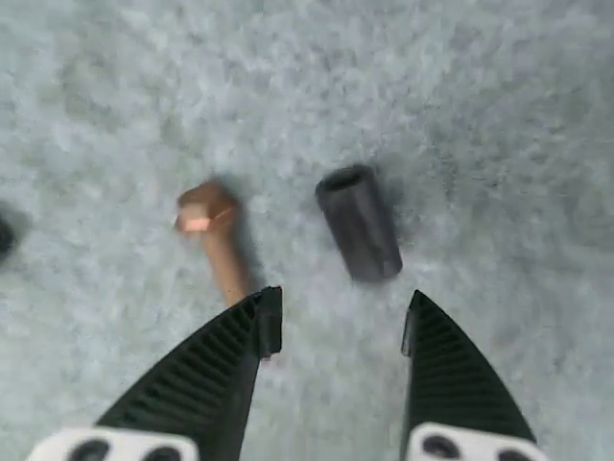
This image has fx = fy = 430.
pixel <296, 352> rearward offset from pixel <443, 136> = 4.5cm
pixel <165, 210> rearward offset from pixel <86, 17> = 2.7cm
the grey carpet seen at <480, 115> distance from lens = 12.6cm
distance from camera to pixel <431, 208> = 14.0cm
